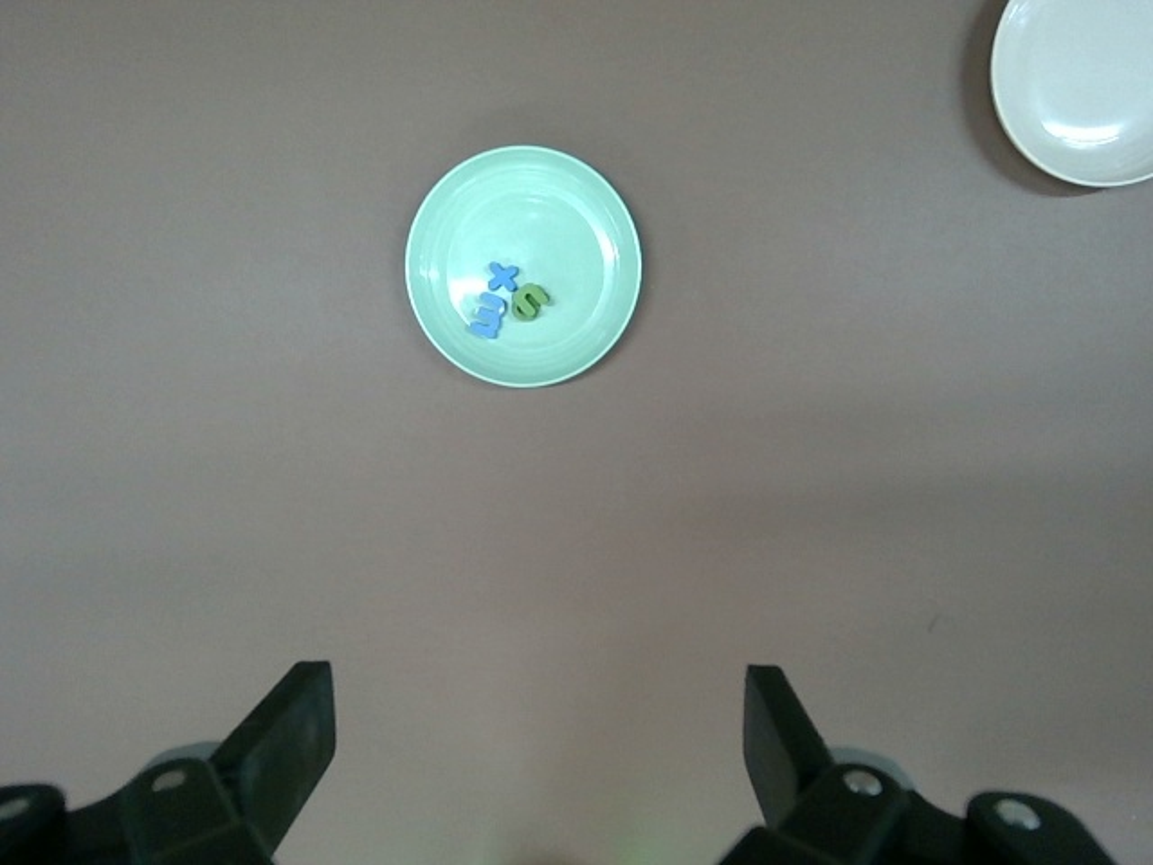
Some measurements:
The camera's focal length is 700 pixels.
**the green plate how wide
(Unit: centimetres) A rough figure will do. Return JSON.**
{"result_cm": 20}

**Give the depth of the green plate relative to the camera. (Unit: centimetres) A rough figure will do. Return JSON.**
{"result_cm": 60}

